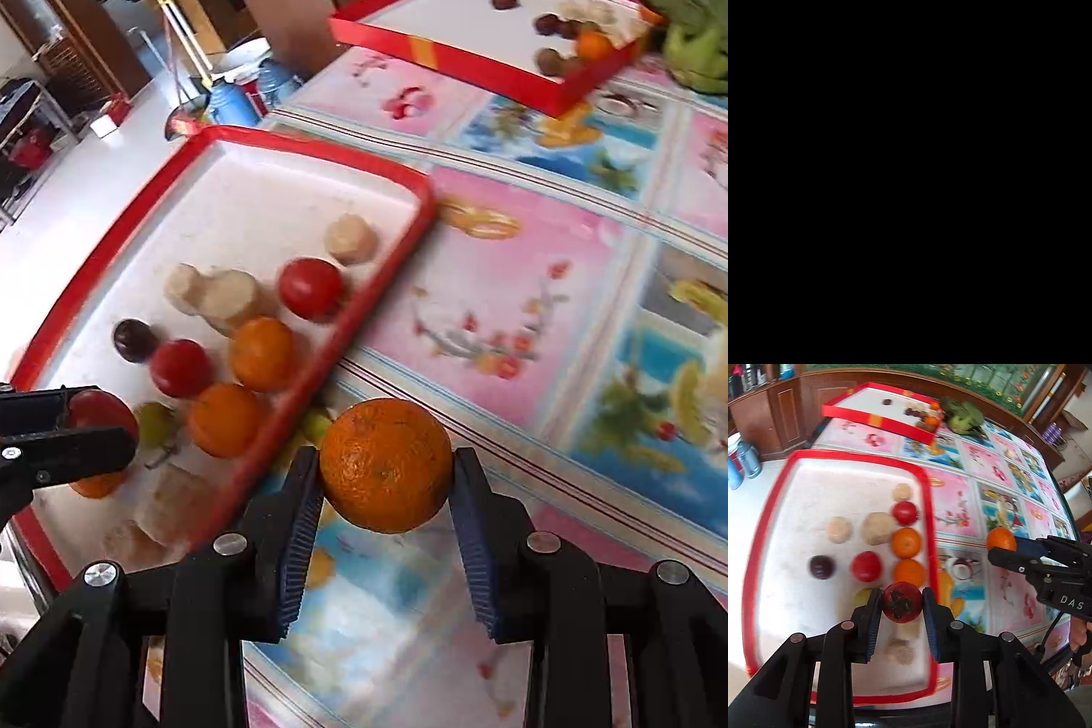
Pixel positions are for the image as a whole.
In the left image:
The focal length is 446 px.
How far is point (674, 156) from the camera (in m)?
0.220
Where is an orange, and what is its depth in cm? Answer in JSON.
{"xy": [386, 466], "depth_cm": 10.3}
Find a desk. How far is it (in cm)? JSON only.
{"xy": [697, 282], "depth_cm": 18.2}
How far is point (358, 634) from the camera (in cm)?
15.6
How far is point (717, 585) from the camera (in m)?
0.122
